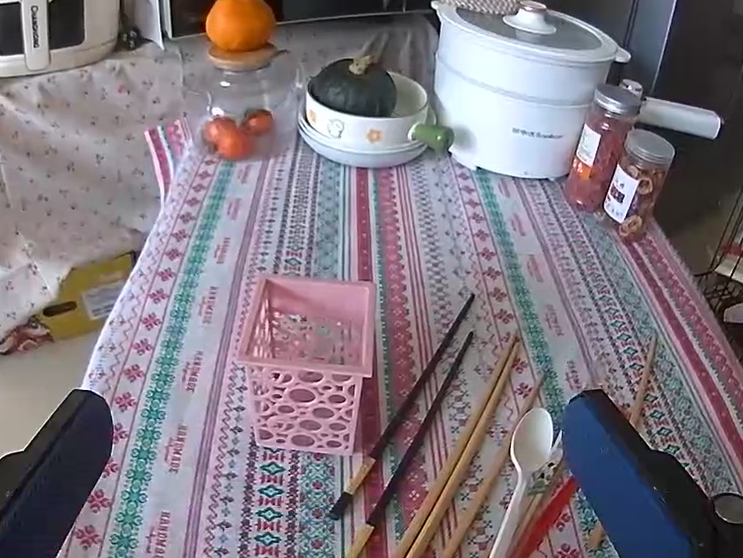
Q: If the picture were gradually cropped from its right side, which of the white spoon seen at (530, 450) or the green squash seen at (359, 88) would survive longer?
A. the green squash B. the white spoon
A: A
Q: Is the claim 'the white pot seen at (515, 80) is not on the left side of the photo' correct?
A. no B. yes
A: B
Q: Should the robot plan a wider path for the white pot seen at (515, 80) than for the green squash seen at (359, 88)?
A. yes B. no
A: A
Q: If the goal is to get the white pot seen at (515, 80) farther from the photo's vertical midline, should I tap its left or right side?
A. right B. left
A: B
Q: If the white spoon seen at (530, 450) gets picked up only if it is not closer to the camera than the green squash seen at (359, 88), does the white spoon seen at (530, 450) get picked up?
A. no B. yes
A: A
